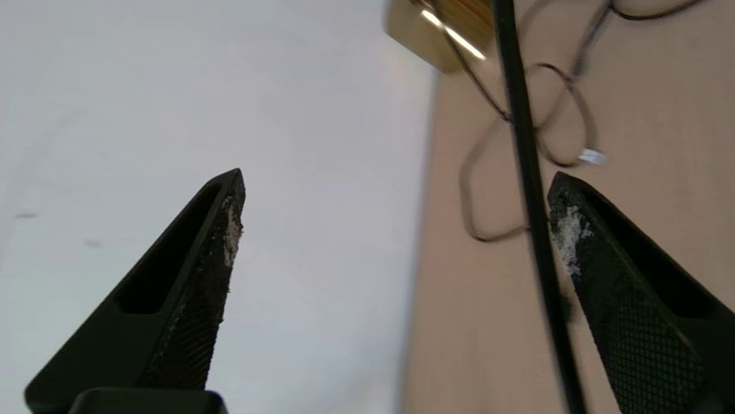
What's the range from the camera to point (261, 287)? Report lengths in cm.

40.5

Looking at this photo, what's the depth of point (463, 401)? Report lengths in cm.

41.4

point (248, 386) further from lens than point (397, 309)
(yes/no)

No

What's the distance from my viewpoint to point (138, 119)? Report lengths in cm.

37.4

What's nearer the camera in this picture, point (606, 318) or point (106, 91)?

point (606, 318)

